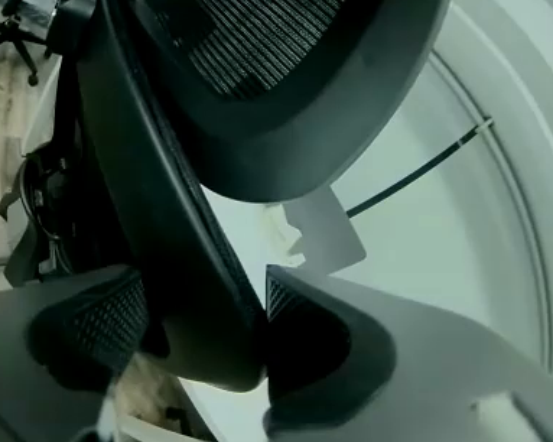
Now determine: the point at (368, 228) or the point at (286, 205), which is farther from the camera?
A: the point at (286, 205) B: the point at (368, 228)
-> B: the point at (368, 228)
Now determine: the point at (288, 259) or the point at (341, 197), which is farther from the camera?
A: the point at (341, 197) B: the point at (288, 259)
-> A: the point at (341, 197)
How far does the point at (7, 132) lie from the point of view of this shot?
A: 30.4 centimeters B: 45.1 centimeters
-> B: 45.1 centimeters
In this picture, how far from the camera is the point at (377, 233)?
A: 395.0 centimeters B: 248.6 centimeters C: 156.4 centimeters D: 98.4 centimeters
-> D: 98.4 centimeters
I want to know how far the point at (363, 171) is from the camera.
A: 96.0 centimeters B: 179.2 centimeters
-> A: 96.0 centimeters
